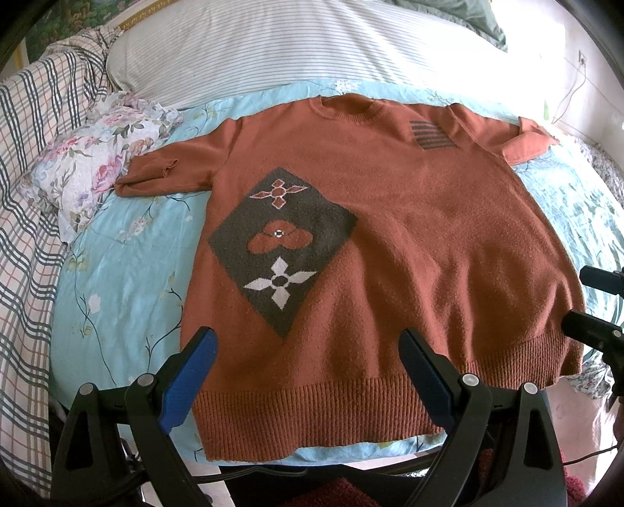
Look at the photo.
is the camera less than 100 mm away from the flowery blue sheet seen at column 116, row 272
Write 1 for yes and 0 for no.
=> 0
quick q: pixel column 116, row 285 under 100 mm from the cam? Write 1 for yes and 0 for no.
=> 0
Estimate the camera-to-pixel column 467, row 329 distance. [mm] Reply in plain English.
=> The estimated depth of pixel column 467, row 329 from the camera is 179 mm.
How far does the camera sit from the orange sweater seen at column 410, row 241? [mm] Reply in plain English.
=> The range from the camera to the orange sweater seen at column 410, row 241 is 236 mm.
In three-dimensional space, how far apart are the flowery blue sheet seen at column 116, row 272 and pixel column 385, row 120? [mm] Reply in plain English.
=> Between the flowery blue sheet seen at column 116, row 272 and pixel column 385, row 120, the distance is 519 mm.
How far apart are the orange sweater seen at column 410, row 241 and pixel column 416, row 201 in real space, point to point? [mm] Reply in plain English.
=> Taking depth into account, the orange sweater seen at column 410, row 241 and pixel column 416, row 201 are 70 mm apart.
